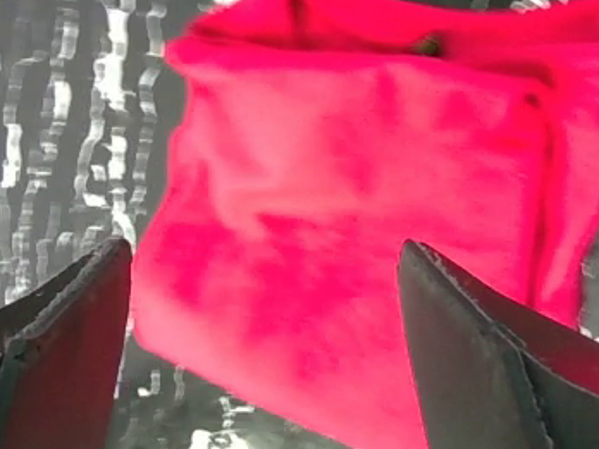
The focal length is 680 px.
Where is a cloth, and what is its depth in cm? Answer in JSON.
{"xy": [360, 121], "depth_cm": 27.8}
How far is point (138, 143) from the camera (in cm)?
42.7
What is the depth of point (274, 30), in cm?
33.3
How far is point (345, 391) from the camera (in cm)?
27.8
